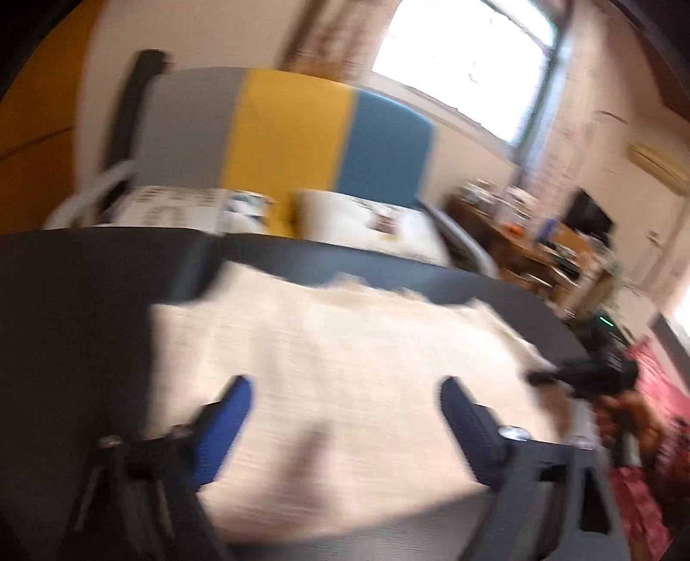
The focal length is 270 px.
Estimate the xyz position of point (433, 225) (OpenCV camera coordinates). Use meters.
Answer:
(0.330, -0.283, 0.912)

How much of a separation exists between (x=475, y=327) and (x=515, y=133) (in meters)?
1.740

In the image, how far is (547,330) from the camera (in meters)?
0.488

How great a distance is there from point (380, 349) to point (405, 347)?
3.4 centimetres

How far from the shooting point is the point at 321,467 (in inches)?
6.88

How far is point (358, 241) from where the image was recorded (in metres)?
0.748

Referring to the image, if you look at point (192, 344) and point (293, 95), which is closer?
point (192, 344)

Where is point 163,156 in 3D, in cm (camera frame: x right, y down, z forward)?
(-62.0, -49.9, 65.6)

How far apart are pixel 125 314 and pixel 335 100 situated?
0.889m

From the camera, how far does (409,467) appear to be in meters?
0.189

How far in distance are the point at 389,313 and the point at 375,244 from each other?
1.547 ft

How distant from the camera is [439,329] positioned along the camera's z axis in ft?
1.106

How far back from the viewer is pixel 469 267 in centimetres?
79.0

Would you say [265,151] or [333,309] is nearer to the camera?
[333,309]

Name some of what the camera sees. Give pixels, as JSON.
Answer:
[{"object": "bright window", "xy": [466, 55]}, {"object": "cluttered wooden desk", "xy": [519, 235]}]

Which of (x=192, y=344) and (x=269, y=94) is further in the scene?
(x=269, y=94)

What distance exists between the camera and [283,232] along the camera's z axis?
0.831 m

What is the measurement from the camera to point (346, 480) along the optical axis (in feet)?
0.562
